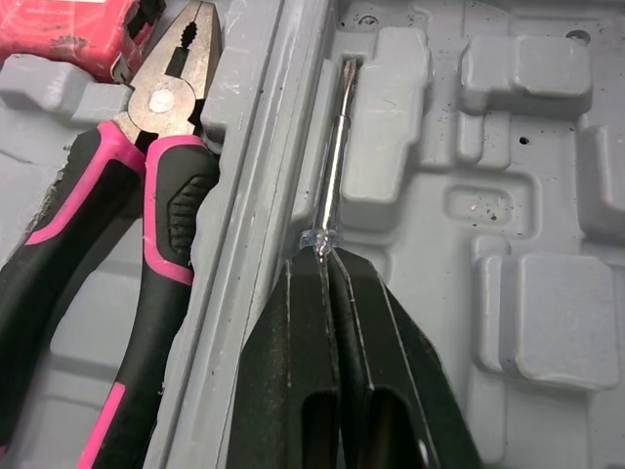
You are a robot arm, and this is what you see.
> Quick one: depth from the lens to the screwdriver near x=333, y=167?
about 109mm
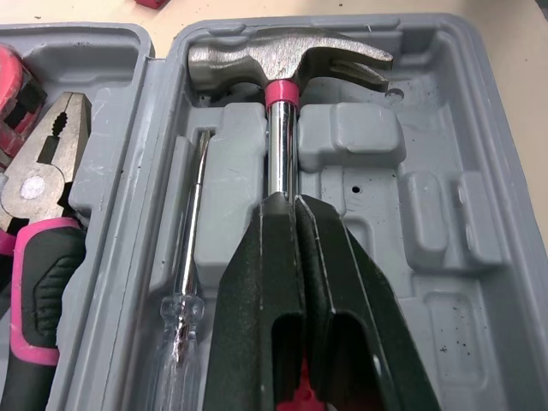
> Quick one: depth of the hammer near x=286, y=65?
about 122mm
